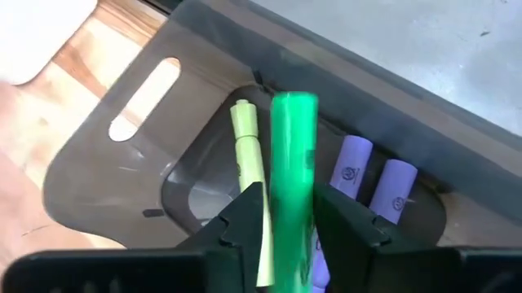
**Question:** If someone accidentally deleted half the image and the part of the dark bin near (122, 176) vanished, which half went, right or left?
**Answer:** Left

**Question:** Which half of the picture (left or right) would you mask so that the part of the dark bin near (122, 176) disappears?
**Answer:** Left

